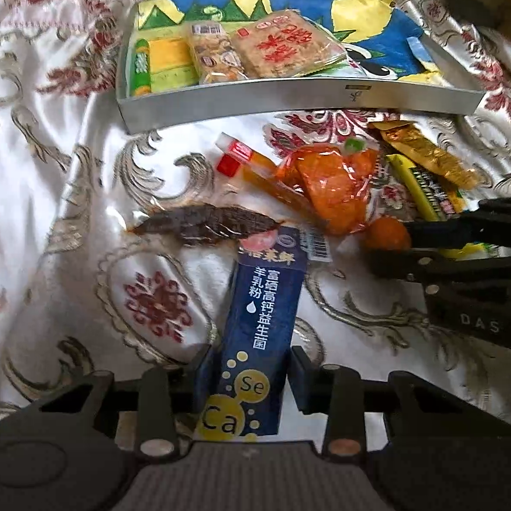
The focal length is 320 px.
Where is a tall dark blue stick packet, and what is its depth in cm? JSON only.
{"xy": [245, 404], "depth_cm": 13.3}
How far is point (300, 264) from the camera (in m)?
0.165
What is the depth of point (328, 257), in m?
0.199
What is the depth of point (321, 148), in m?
0.170
